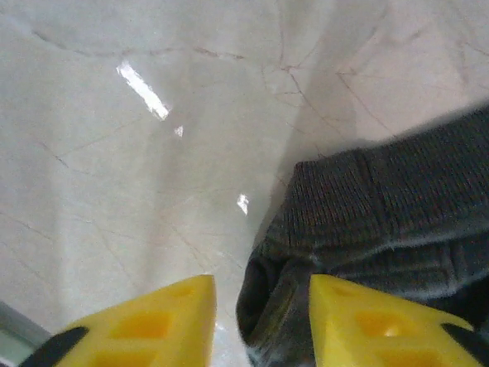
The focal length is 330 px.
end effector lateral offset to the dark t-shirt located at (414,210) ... 40 millimetres to the right.
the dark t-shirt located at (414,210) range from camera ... 85 millimetres.
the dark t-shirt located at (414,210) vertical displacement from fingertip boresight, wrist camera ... 25 millimetres up.
